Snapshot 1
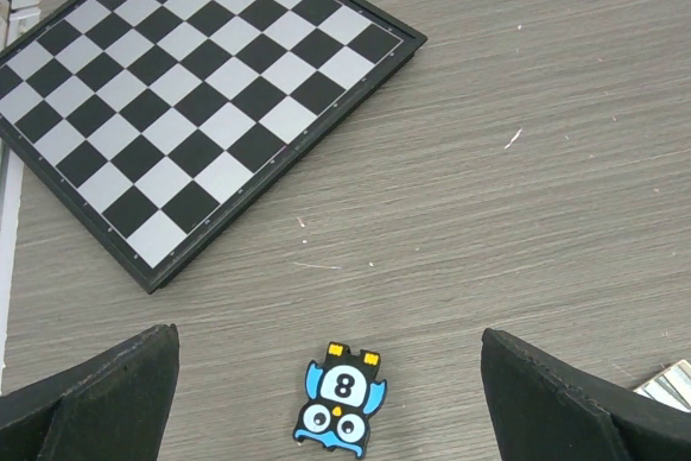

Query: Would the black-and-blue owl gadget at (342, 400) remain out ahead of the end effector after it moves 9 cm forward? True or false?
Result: False.
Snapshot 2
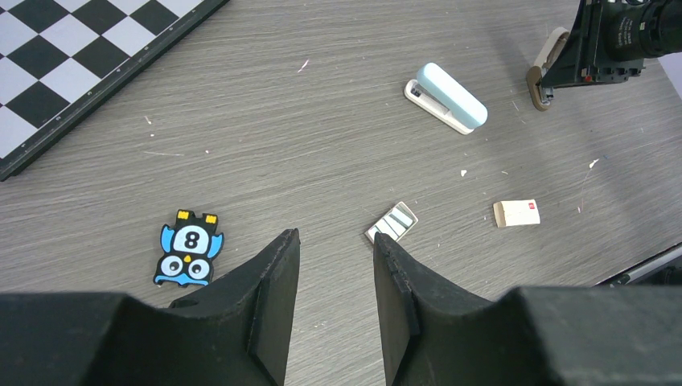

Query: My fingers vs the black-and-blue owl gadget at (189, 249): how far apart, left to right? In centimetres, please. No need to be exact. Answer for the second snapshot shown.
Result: Left 13 cm.
